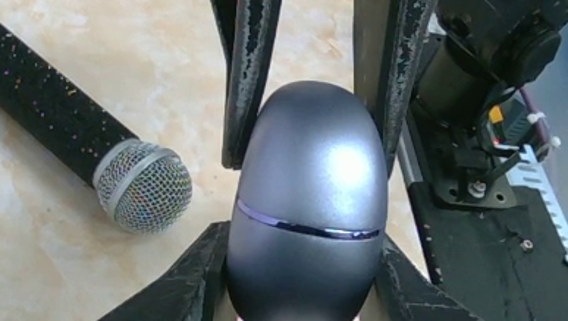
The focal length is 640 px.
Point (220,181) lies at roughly 41.4 cm from the camera.
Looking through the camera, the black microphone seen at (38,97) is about 36.6 cm away.
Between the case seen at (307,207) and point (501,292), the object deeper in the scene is point (501,292).
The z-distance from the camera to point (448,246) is 43.4 cm.
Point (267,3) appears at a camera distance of 12.9 cm.
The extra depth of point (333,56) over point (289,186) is 42.8 cm.
